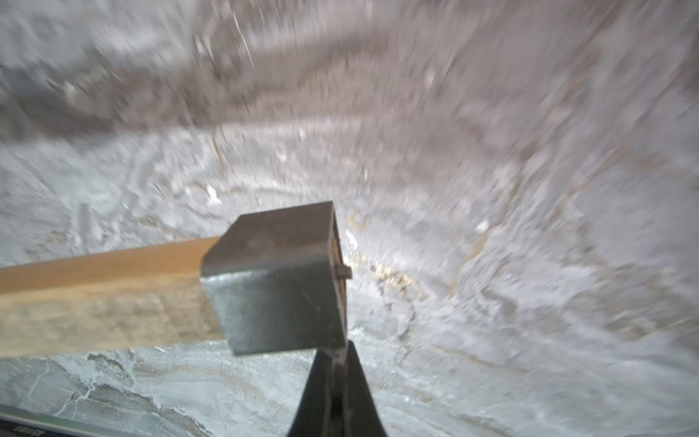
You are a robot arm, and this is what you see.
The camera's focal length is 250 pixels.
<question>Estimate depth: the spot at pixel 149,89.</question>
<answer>The depth is 5.9 in.</answer>
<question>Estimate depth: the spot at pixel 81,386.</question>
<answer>The depth is 10.1 in.</answer>
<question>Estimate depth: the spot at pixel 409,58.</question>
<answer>The depth is 5.1 in.</answer>
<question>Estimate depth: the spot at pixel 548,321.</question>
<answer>The depth is 6.5 in.</answer>
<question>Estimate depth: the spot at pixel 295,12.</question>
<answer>The depth is 5.1 in.</answer>
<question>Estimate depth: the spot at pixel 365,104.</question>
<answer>The depth is 5.5 in.</answer>
